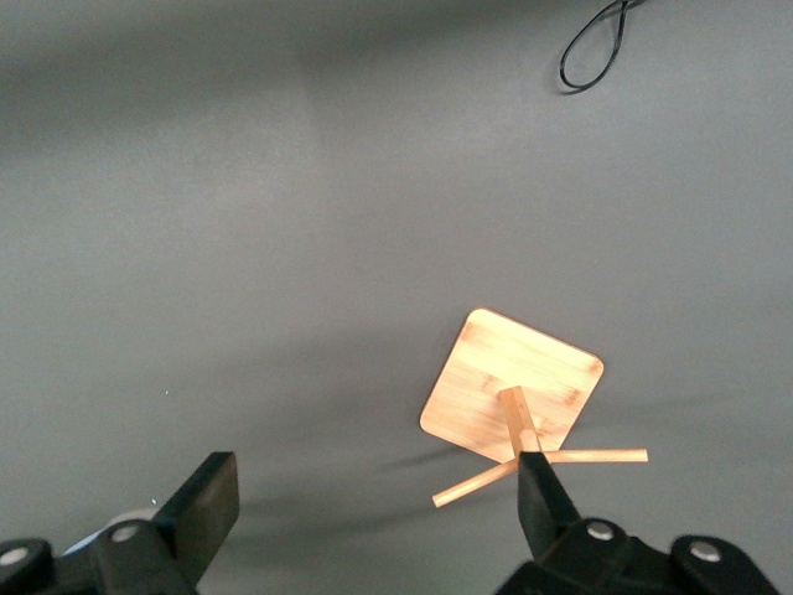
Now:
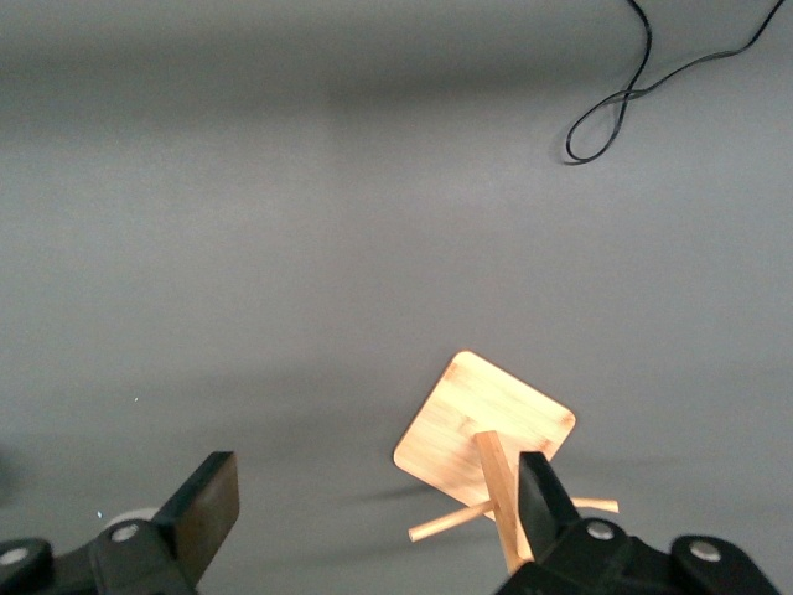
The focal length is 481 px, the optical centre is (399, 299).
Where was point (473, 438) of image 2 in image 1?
[498, 395]
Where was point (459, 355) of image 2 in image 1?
[473, 313]
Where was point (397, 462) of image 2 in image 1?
[424, 427]
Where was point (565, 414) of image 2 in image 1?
[592, 362]
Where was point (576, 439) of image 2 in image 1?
[606, 385]
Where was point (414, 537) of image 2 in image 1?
[438, 503]
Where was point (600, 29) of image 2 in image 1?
out of view
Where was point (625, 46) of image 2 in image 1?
out of view
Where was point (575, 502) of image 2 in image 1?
[601, 453]
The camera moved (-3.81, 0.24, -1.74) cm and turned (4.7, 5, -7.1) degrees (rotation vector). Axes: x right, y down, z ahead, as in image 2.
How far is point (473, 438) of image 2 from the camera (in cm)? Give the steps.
Same point in image 1: (498, 395)
Lens distortion: small
Without the rotation = (498, 395) rotated by (-4.7, -5, 7.1) degrees = (441, 444)
Parallax in x = 441 - 473 = -32 px
Pixels from centre = 441 - 399 = 42 px
Depth = (focal length * move right - pixels from centre * move ahead) / parallax = (481 * (-3.81) - 42 * (-1.74)) / (-32) = (-1832.61 - (-73.08)) / (-32) = -1759.53 / (-32) = 55.0 cm
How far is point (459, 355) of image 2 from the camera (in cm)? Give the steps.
Same point in image 1: (473, 313)
Lens distortion: small
Without the rotation = (473, 313) rotated by (-4.7, -5, 7.1) degrees = (426, 359)
Parallax in x = 426 - 459 = -33 px
Pixels from centre = 426 - 399 = 27 px
Depth = (focal length * move right - pixels from centre * move ahead) / parallax = (481 * (-3.81) - 27 * (-1.74)) / (-33) = (-1832.61 - (-46.98)) / (-33) = -1785.63 / (-33) = 54.1 cm
